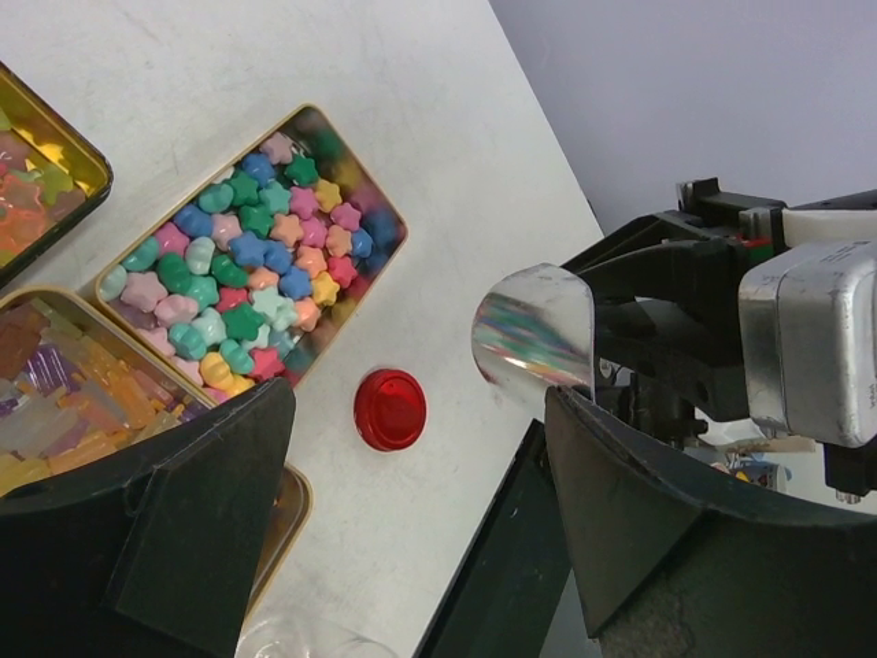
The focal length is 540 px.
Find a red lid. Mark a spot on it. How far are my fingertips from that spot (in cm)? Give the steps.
Where the fingertips would meet: pixel (417, 397), depth: about 14.9 cm
Red lid: pixel (391, 403), depth: about 41.4 cm
Forward = object depth - fingertip depth = 41.4 - 14.9 = 26.5 cm
Right of the fingertips: about -2.9 cm
Down from the fingertips: about 3.5 cm
Total distance = sqrt(forward^2 + right^2 + down^2) = sqrt(26.5^2 + (-2.9)^2 + 3.5^2) = 26.9 cm
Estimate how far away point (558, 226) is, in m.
0.649
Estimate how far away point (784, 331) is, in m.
0.122
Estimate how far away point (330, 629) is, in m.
0.368
